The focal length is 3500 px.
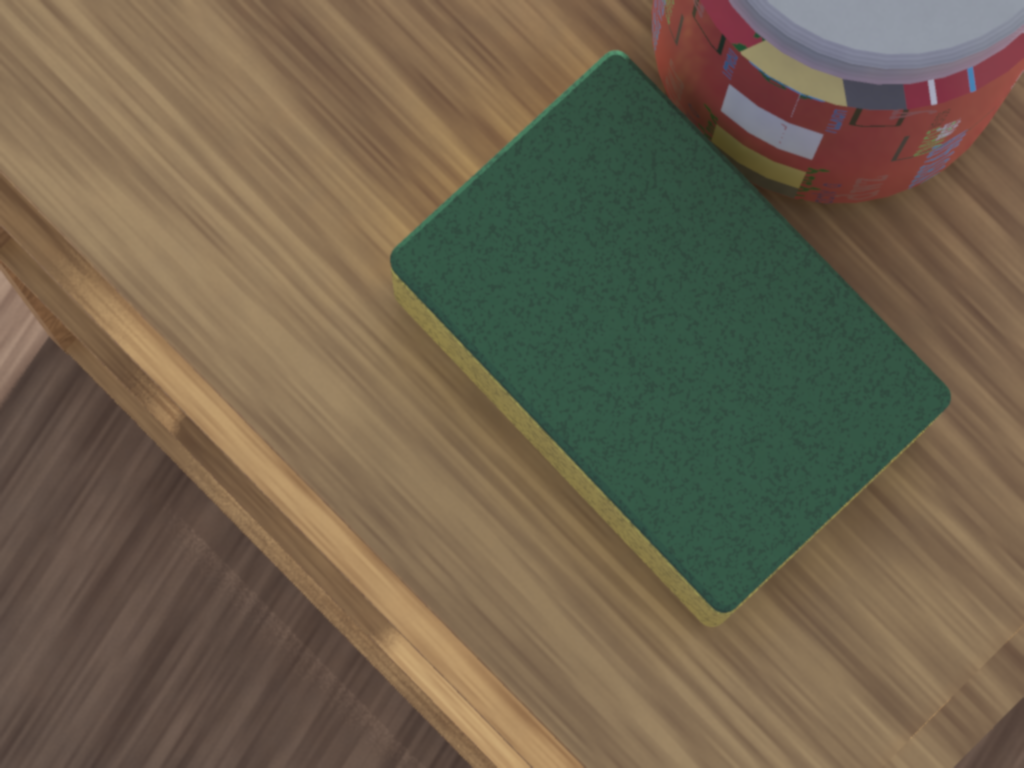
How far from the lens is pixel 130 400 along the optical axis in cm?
122.4

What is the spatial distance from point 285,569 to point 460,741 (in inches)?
3.35

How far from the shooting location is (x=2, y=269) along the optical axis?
1089mm

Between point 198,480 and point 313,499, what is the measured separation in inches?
14.72

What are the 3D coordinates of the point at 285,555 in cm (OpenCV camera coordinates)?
(-7.9, 6.0, 121.7)

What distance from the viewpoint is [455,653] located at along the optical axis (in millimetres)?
847

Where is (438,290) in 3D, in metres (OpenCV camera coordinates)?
(-0.013, -0.017, 0.635)

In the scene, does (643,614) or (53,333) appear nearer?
(643,614)

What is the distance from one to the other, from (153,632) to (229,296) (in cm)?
56.3

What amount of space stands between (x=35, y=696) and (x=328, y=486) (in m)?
0.573

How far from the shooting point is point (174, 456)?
122.2cm

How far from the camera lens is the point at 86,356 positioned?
48.29 inches

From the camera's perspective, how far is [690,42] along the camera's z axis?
0.623 m

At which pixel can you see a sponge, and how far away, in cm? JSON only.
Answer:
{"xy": [664, 337], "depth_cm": 63.4}

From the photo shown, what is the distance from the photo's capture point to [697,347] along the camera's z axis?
63.4cm

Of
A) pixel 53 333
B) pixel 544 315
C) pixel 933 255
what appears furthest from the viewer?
pixel 53 333

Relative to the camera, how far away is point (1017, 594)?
667mm

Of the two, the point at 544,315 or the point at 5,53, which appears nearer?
the point at 544,315
